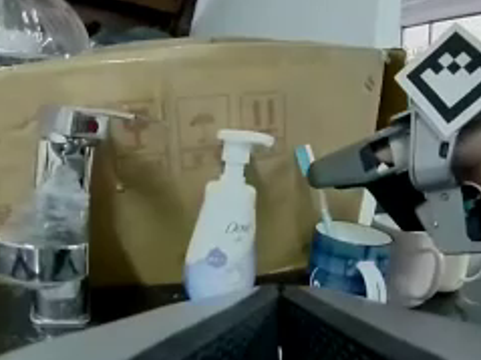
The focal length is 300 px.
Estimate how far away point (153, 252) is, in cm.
28.2
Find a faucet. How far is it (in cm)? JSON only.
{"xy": [43, 242], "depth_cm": 10.7}
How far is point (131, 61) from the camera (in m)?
0.242
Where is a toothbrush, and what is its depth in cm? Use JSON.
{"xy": [302, 149], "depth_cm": 32.9}
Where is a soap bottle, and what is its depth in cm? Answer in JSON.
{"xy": [222, 250], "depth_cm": 24.6}
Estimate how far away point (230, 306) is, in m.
0.091
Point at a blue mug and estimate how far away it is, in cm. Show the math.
Pixel: (351, 254)
Opposite edges: (310, 251), (387, 266)
Size in pixels = √((387 - 310)² + (266 - 251)²) = 78 px
Physical size ≈ 6.9 cm
Depth = focal length × physical size / size in pixels = 300 × 6.9 / 78 = 26.5 cm
